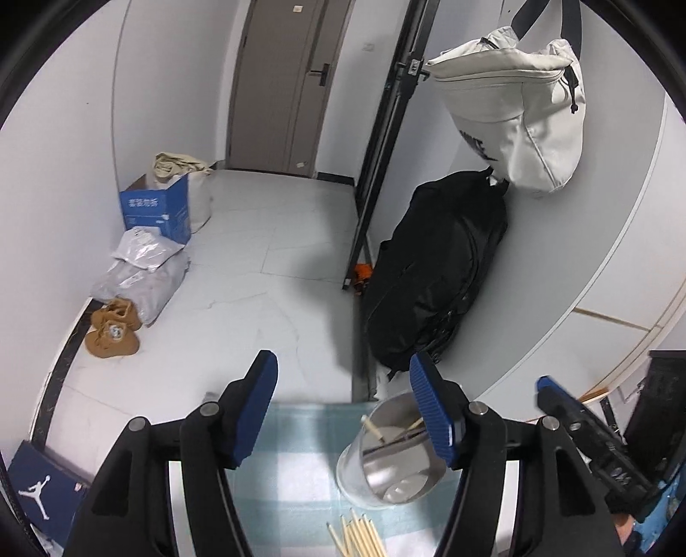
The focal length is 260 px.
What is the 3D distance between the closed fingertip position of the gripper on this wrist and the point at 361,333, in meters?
0.94

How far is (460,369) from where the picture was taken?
515mm

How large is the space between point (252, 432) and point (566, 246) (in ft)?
1.39

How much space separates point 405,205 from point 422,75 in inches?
20.78

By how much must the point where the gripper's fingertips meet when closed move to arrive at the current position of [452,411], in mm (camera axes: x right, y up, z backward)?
(38, -6, 51)

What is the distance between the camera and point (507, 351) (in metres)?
0.39

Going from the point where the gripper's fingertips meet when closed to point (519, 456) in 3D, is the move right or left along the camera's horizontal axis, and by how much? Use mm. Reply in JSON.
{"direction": "right", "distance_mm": 61}

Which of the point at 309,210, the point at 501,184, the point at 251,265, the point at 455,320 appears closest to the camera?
the point at 501,184

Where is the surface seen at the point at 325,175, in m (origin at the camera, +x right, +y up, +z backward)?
(-0.158, 1.052, -2.238)

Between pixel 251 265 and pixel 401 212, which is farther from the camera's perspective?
pixel 251 265

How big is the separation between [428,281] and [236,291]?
2.855 ft

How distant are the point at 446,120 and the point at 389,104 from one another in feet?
3.65

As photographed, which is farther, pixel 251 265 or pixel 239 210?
pixel 239 210

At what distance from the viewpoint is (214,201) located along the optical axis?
160.0cm

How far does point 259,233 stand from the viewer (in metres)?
1.42

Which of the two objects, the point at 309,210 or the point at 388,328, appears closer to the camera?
the point at 388,328

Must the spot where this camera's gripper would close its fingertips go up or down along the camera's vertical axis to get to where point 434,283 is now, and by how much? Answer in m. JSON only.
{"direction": "up", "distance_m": 0.049}

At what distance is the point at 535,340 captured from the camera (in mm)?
325

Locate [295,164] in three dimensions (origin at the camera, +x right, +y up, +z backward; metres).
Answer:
(-0.426, 1.143, -2.161)

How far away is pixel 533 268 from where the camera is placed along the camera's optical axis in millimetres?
348

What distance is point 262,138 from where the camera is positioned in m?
1.96

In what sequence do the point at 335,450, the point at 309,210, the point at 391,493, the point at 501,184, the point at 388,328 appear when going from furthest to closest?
the point at 309,210
the point at 388,328
the point at 501,184
the point at 335,450
the point at 391,493

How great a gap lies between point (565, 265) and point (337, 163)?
2227mm

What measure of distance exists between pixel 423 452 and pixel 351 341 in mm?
751

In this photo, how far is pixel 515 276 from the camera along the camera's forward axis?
15.31 inches

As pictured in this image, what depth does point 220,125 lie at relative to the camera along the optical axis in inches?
69.78

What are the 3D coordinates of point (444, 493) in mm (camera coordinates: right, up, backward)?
(156, -310, -297)
